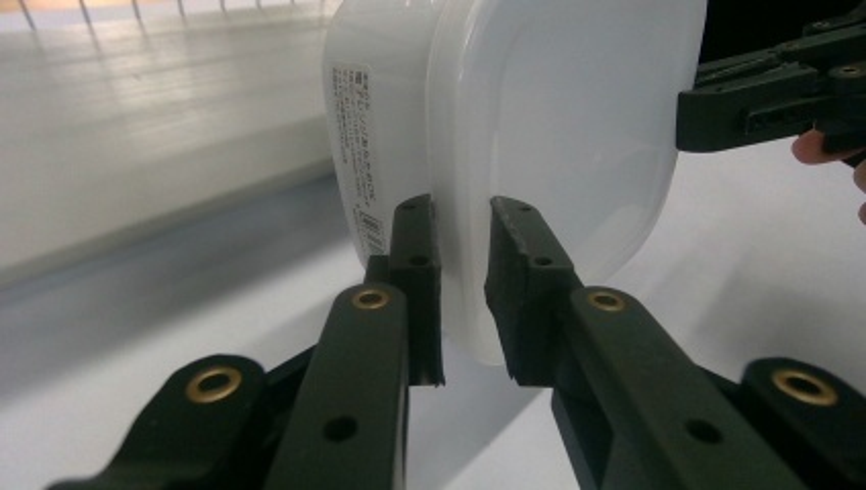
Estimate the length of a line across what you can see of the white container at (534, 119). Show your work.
Physical size ≈ 13.2 cm
Edge pixels: (342, 181), (668, 181)
Size in the image = 668 - 342 = 326 px
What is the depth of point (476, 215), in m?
0.116
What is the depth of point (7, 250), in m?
0.158
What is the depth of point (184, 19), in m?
0.275
